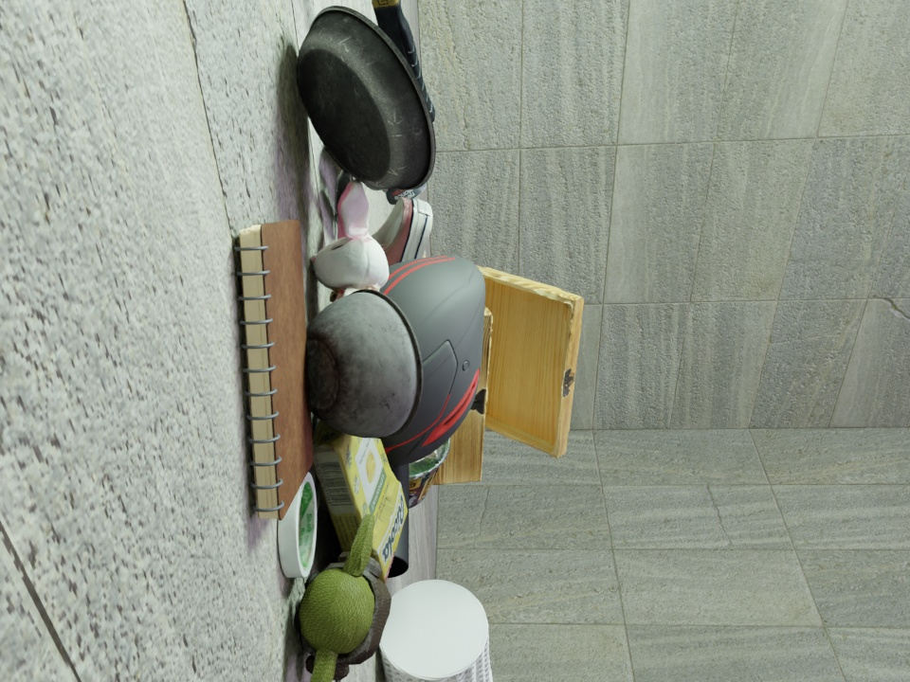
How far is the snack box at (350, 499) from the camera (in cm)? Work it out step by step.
Edges: (336, 432), (388, 578)
True size: about 16.4 cm
Apparent size = sqrt((388 - 336)^2 + (578 - 432)^2) = 155 px
Focal length: about 870 px
Depth = focal length * true size / apparent size = 870 * 16.4 / 155 = 92.1 cm
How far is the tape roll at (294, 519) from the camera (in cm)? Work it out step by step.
Edges: (307, 472), (307, 578)
True size: about 9.6 cm
Apparent size = 578 - 472 = 106 px
Depth = focal length * true size / apparent size = 870 * 9.6 / 106 = 78.8 cm
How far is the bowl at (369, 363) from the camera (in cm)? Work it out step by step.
Edges: (364, 289), (363, 437)
True size: about 13.8 cm
Apparent size = sqrt((364 - 363)^2 + (437 - 289)^2) = 148 px
Depth = focal length * true size / apparent size = 870 * 13.8 / 148 = 81.1 cm
